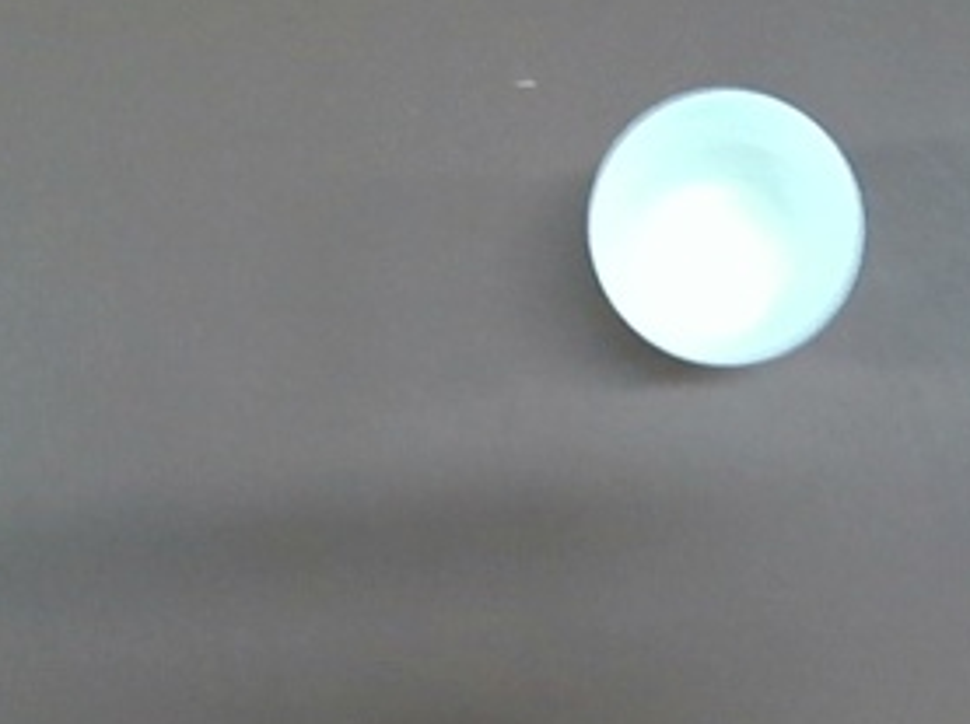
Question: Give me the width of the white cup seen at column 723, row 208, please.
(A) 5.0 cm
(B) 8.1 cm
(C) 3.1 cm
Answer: (B)

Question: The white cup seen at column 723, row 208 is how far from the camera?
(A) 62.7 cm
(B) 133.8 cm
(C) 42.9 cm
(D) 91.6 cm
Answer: (C)

